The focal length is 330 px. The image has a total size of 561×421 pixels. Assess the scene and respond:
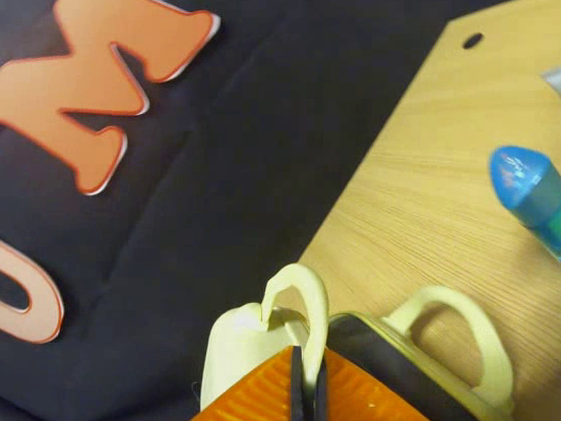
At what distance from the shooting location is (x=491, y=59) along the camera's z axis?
17.31 inches

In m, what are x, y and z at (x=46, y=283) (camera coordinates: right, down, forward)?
(-0.485, 0.167, 0.528)

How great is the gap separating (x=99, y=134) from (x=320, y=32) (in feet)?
1.574

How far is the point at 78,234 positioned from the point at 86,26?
44.7cm

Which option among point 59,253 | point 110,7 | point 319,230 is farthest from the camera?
point 319,230

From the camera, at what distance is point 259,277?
2.240 ft

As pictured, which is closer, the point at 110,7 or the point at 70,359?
the point at 110,7

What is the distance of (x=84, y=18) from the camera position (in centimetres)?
42.4

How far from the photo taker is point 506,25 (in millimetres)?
417

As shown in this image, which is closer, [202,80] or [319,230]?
[202,80]

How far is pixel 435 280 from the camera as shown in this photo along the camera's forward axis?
1.167 feet

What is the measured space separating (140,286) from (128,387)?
0.352 m

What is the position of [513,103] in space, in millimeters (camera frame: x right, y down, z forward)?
(337, -180, 362)

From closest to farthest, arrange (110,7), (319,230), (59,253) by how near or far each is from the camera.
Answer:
(110,7)
(59,253)
(319,230)

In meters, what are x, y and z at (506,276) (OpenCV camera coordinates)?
(0.230, 0.077, 0.268)

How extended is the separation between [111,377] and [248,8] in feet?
3.195

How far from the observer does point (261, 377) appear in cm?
10.9

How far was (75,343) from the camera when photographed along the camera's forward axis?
1.904 ft

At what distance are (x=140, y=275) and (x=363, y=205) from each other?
462mm

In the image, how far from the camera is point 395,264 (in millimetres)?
439

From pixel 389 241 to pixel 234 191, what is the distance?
306 millimetres

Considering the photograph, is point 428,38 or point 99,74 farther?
point 428,38

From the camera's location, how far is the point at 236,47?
54.1cm
